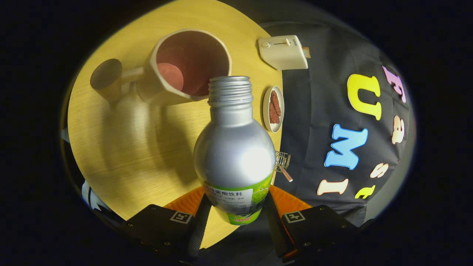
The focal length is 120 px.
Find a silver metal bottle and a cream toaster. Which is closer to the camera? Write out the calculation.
Silver metal bottle: pixel (233, 147), depth ≈ 7.1 cm
Cream toaster: pixel (283, 51), depth ≈ 28.7 cm
Depths: 7.1 < 28.7
Closer to the camera: silver metal bottle
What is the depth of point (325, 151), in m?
0.636
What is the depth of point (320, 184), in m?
0.664
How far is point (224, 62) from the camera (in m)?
0.109
